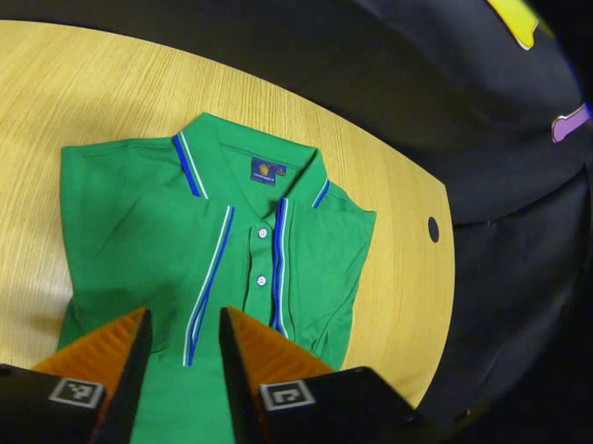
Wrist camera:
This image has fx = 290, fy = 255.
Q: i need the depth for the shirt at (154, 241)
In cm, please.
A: Roughly 18.0 centimeters.
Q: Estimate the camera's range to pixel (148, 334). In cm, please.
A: Roughly 12.2 centimeters.
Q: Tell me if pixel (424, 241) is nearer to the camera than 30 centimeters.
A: No.
